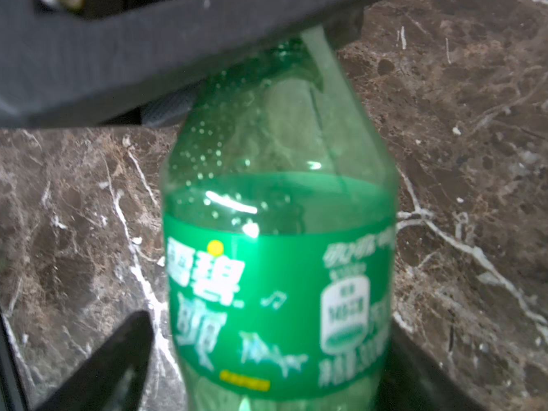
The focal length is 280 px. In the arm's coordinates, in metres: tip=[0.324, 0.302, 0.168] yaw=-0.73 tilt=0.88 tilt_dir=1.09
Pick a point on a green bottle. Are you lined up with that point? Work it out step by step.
Green bottle: pixel (253, 345)
Spot straight below the gripper: (253, 323)
Error right in the image ≈ 0.012 m
Error up in the image ≈ 0.001 m
Image right, in the arm's axes = (cos(yaw), sin(yaw)) = (cos(-0.73), sin(-0.73)) = (0.745, -0.667)
Image up, in the arm's axes = (-sin(yaw), cos(yaw)) = (0.667, 0.745)
Move = error right × image right + error up × image up = 0.012 × (0.745, -0.667) + 0.001 × (0.667, 0.745) = (0.010, -0.007) m
Goal = tip + move = (0.324, 0.302) + (0.010, -0.007) = (0.334, 0.295) m
Distance to move = √(0.010² + (-0.007)²) = 0.012 m
Lined up (within 0.02 m)? 0.012 < 0.02, so yes
